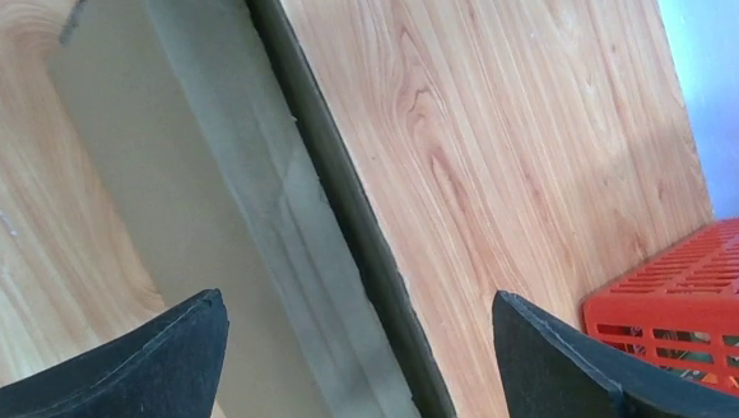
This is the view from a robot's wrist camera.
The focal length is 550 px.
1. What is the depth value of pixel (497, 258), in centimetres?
40.8 centimetres
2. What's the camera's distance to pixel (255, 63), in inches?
6.5 inches
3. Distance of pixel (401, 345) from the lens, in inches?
7.2 inches
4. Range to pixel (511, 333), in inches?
5.3 inches
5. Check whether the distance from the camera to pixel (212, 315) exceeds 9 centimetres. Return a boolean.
true
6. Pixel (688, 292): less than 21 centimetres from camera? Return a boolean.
false
